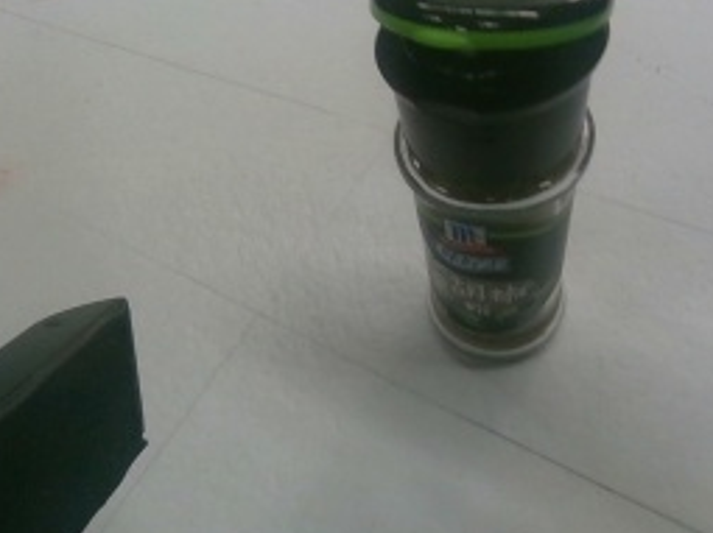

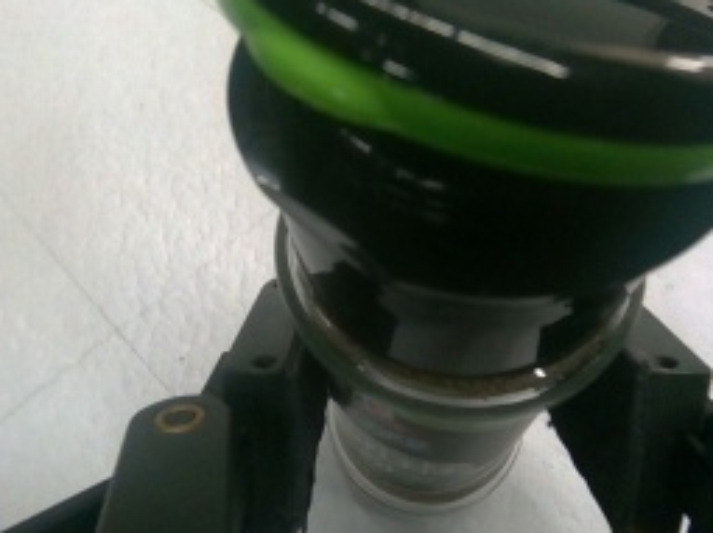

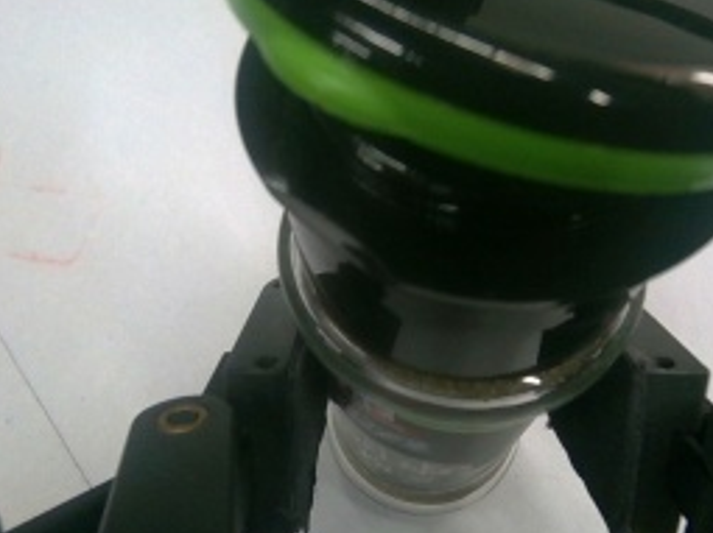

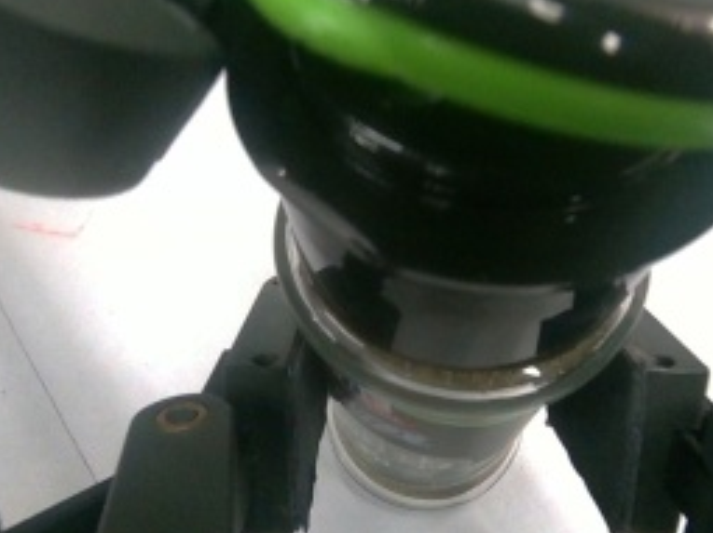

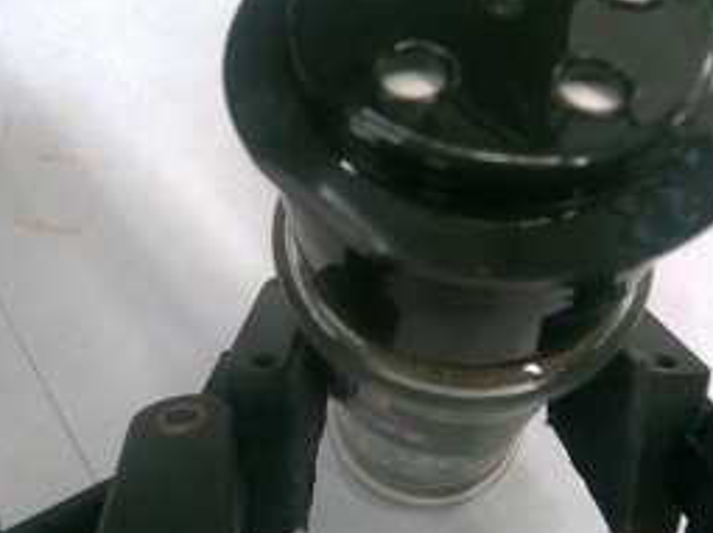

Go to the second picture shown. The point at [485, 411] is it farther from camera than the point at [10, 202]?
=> No
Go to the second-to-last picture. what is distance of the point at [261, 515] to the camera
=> I'd estimate 7.2 cm.
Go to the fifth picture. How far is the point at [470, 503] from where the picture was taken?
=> I'd say 12.5 cm.
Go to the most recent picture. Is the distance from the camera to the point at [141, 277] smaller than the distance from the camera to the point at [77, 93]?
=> Yes
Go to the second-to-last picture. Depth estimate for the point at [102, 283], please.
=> The point at [102, 283] sits about 15.7 cm away.
